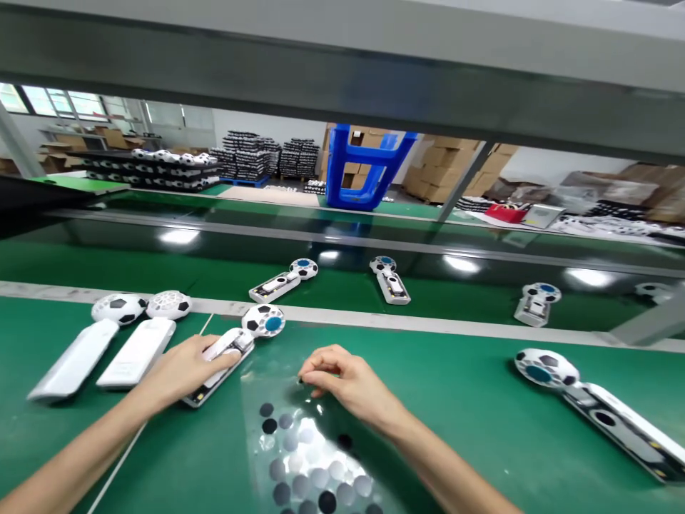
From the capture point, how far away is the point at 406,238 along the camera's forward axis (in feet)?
3.89

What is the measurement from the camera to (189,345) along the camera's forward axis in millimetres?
243

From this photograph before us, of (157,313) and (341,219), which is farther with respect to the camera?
(341,219)

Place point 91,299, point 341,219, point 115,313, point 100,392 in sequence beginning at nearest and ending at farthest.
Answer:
point 100,392, point 115,313, point 91,299, point 341,219

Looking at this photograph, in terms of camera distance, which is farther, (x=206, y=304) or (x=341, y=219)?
(x=341, y=219)

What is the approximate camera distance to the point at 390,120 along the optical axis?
2.625 feet

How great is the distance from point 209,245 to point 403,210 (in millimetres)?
1602

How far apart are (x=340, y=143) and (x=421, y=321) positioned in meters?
0.90

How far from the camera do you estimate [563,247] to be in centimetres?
141.0

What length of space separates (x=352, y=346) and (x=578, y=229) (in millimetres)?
1813

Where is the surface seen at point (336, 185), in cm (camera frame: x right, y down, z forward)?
(-3.6, -45.5, 106.2)

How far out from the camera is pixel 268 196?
1.14m

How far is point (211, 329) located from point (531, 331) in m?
0.59

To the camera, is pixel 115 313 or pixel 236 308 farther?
pixel 236 308

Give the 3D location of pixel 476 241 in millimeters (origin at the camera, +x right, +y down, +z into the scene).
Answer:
(886, -145, 1651)

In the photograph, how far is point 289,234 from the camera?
0.67 m

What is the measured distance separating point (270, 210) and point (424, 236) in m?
0.78

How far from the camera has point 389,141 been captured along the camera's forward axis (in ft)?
3.78

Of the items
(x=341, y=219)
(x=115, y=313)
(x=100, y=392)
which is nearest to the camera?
(x=100, y=392)

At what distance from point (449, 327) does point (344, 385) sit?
286 millimetres

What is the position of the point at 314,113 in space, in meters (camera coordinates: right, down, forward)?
(-0.106, -0.705, 0.799)

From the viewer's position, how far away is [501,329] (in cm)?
47.2

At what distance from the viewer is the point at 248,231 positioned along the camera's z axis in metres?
0.63
